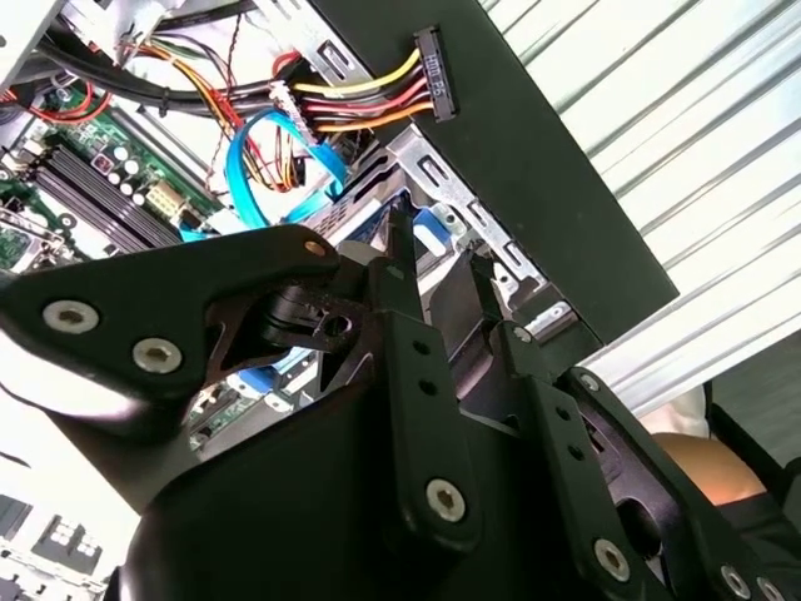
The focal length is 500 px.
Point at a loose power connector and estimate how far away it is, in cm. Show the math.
Location: (431, 75)
Endpoints: (425, 29), (447, 119)
Span in pixels = √((447 − 425)² + (119 − 29)²) = 93 px
Actual span ≈ 2.4 cm
Distance from the camera = focal length × actual span / span in pixels = 500 × 2.4 / 93 = 12.9 cm
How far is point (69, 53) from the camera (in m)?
0.217
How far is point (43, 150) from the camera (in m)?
0.291
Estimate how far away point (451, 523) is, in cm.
6.2
